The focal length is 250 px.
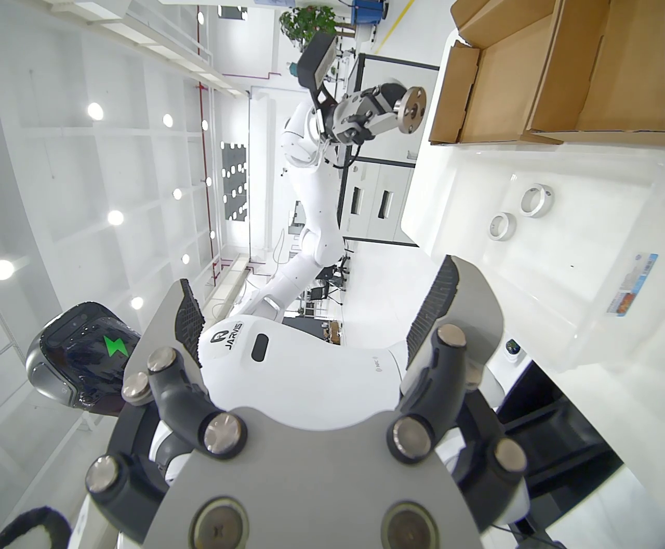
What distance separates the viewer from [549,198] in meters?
0.33

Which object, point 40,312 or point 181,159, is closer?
point 40,312

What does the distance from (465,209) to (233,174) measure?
6.65m

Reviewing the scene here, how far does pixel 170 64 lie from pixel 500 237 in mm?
6241

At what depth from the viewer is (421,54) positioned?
2.22 m

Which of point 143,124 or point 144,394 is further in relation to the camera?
point 143,124

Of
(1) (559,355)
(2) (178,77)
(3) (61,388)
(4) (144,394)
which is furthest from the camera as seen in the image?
(2) (178,77)

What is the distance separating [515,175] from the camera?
1.321 feet

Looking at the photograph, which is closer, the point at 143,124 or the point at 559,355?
the point at 559,355

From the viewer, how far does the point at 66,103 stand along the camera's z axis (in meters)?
2.94

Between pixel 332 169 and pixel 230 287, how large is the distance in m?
6.55

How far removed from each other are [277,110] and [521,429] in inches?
268.20

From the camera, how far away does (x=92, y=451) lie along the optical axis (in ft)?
12.36

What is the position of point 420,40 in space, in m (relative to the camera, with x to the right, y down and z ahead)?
(1.013, -2.213, 2.278)

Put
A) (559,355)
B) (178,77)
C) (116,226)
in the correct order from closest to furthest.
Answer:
(559,355), (116,226), (178,77)

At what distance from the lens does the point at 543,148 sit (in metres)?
0.34

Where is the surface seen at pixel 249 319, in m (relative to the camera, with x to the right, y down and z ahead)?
(-0.140, 0.108, 0.510)

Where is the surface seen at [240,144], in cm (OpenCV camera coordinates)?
(-190.5, -300.0, 609.8)

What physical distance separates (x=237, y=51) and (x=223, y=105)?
118.0cm

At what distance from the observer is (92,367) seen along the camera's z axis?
1.406 feet

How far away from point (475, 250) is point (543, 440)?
1.997ft

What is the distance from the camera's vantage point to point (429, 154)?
733 millimetres

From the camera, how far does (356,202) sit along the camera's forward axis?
1093 mm
